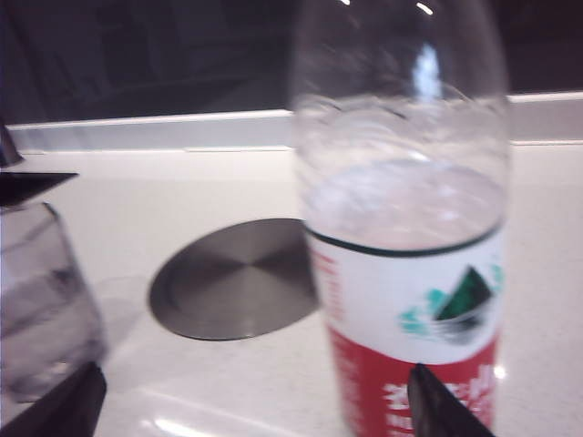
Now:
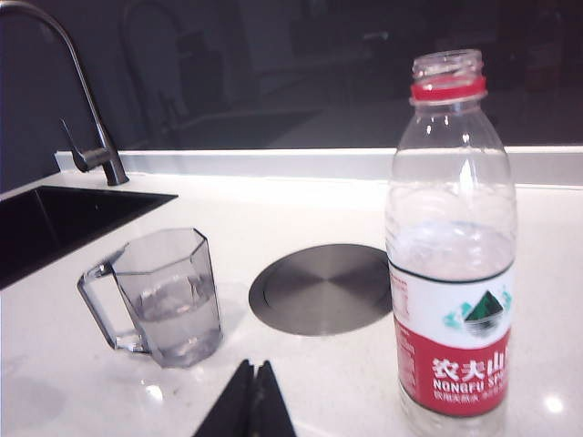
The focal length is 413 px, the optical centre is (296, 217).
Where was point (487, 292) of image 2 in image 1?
[470, 269]
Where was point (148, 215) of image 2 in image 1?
[36, 199]
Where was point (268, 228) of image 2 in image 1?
[183, 205]
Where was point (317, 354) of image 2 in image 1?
[232, 366]
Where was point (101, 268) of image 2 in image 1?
out of view
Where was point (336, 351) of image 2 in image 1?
[257, 360]
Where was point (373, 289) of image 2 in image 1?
[306, 271]
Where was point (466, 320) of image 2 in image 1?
[438, 319]
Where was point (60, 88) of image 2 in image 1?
out of view
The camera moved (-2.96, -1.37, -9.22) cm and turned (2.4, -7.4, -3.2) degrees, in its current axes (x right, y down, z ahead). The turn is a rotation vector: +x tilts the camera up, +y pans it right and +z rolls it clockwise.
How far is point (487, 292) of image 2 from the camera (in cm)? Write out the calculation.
In image 1: (470, 269)
Lens distortion: small
Corrected for the turn = (470, 269) rotated by (-2.4, 7.4, 3.2) degrees = (534, 303)
Disparity in x = 534 − 487 = 47 px
Pixels from centre = 534 − 296 = 238 px
Depth = (focal length × move right − pixels from centre × move ahead) / disparity = (413 × (-2.96) − 238 × (-9.22)) / 47 = (-1222.48 − (-2194.36)) / 47 = 971.88 / 47 = 20.7 cm
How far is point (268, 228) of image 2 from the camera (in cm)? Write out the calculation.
In image 1: (183, 205)
Lens distortion: small
Corrected for the turn = (183, 205) rotated by (-2.4, 7.4, 3.2) degrees = (239, 218)
Disparity in x = 239 − 268 = -29 px
Pixels from centre = 239 − 296 = -57 px
Depth = (focal length × move right − pixels from centre × move ahead) / disparity = (413 × (-2.96) − (-57) × (-9.22)) / (-29) = (-1222.48 − 525.54) / (-29) = -1748.02 / (-29) = 60.3 cm
